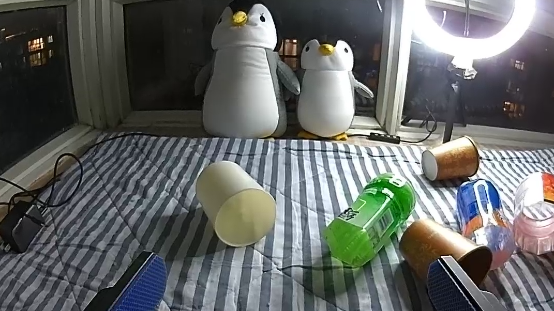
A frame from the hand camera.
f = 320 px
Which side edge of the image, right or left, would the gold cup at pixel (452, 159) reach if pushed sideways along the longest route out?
left
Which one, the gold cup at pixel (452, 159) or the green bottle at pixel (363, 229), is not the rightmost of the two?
the green bottle
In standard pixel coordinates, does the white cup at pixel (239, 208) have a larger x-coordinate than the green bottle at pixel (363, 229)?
no
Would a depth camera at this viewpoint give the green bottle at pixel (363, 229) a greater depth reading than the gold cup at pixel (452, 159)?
no
